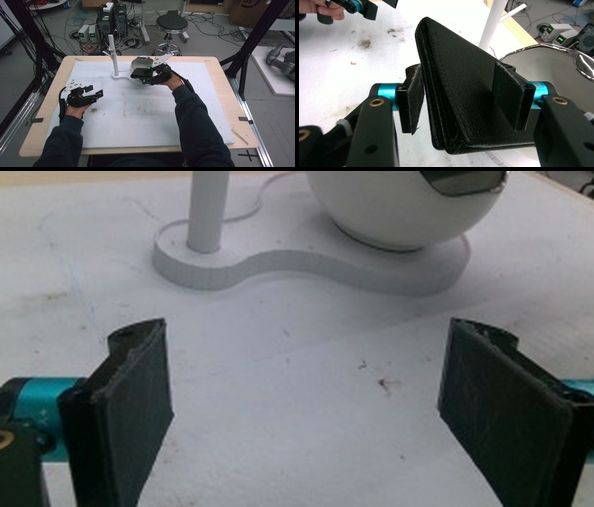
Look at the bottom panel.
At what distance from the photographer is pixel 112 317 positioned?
220 mm

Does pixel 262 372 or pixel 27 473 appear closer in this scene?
pixel 27 473

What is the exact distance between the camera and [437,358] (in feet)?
0.85

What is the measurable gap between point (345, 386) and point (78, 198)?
22.9cm

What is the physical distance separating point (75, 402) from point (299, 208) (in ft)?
0.95

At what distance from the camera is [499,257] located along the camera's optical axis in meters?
0.39

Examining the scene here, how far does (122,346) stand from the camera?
0.09 metres

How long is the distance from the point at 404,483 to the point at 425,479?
0.01 meters

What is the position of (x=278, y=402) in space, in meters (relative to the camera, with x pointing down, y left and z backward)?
(0.030, 0.009, -0.205)

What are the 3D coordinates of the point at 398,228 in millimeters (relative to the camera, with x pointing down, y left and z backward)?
(-70, -64, -285)

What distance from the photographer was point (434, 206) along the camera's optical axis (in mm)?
266

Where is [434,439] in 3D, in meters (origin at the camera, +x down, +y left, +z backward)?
(0.047, -0.065, -0.212)

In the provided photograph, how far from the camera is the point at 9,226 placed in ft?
0.84

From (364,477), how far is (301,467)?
2.7 cm

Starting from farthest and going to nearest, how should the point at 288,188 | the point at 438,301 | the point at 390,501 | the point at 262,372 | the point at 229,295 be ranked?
the point at 288,188
the point at 438,301
the point at 229,295
the point at 262,372
the point at 390,501

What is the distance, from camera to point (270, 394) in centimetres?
20.7

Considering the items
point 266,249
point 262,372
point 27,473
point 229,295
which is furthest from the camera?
point 266,249

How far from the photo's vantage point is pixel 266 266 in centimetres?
28.2

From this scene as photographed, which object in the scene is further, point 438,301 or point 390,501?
point 438,301

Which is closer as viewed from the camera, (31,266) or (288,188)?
(31,266)

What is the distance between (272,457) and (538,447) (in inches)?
4.76

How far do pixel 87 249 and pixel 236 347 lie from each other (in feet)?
0.38

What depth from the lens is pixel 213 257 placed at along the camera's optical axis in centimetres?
26.0
